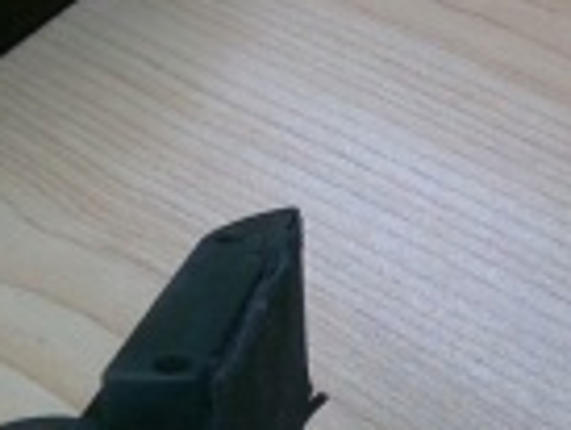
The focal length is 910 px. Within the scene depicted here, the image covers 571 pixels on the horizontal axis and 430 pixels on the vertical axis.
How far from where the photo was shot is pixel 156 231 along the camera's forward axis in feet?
0.584

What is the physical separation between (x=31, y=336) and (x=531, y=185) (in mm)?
93

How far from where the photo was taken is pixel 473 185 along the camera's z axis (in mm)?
166

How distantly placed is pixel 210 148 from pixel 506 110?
6.0 centimetres

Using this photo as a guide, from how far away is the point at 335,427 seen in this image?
0.144m

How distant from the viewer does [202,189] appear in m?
0.182

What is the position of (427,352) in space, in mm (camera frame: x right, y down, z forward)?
(24, 23, 148)

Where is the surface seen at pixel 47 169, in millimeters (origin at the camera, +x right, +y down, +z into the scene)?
(-47, -9, 195)

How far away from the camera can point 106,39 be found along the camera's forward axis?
217 mm

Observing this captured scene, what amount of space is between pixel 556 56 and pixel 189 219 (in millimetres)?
80

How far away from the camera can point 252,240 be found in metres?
0.094

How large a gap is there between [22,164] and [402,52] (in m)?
0.081

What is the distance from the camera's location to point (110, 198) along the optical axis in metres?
0.186

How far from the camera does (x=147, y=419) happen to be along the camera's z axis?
2.79 inches

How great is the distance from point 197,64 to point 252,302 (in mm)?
130

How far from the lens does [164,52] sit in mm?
210

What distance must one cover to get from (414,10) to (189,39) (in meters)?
0.051

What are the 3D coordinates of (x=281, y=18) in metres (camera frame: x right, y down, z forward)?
(0.000, -0.044, 0.208)
